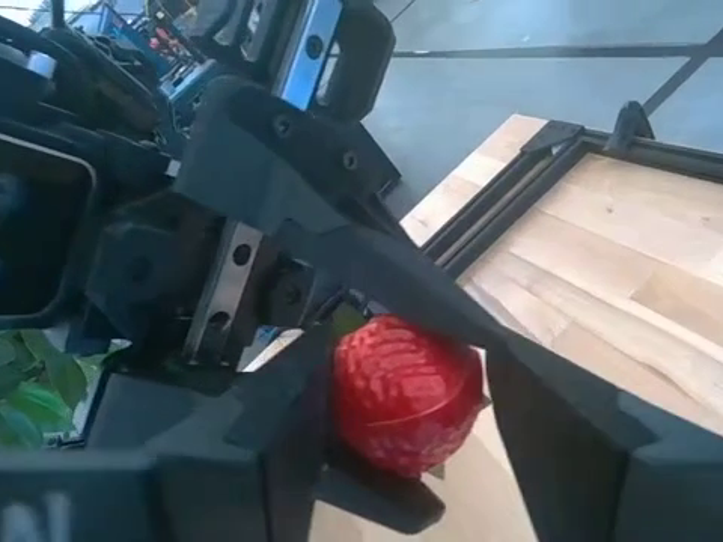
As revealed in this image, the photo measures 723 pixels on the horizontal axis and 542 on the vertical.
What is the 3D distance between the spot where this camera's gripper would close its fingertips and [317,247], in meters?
0.033

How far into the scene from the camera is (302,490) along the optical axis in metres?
0.076

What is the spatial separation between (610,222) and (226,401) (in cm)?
53.9

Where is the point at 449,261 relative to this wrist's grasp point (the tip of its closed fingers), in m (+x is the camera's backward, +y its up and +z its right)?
(-0.515, 0.031, 0.100)

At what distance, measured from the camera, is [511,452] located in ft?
0.302

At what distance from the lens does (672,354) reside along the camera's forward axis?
0.387 m

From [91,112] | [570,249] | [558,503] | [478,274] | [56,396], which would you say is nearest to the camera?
[558,503]

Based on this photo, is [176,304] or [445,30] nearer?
[176,304]

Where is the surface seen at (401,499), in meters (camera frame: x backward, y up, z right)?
(-0.102, -0.048, 0.008)

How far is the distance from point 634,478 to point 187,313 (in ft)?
0.405

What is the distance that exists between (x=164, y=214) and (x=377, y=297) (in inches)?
2.82

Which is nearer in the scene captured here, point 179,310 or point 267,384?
point 267,384

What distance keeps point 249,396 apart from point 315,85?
0.110 meters

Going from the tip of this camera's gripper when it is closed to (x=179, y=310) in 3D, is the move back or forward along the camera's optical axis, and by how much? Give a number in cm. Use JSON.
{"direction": "forward", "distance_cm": 3.6}

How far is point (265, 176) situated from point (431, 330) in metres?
0.054

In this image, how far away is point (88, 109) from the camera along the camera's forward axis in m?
0.137

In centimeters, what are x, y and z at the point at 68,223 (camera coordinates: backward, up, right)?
(-12.8, 1.2, -7.7)

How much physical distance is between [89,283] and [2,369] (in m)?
0.263

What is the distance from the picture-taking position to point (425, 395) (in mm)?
87

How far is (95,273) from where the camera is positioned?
5.22 inches

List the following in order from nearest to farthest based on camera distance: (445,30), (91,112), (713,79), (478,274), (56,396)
(91,112), (56,396), (478,274), (713,79), (445,30)

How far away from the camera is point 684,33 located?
2.179m

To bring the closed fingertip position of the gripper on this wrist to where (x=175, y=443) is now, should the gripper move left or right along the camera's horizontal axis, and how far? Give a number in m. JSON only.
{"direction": "left", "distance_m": 0.035}

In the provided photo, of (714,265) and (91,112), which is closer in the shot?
(91,112)

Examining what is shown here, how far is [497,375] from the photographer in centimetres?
9.8

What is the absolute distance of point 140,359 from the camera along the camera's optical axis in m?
0.135

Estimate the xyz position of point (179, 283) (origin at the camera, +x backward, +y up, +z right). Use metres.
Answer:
(-0.142, -0.004, -0.053)
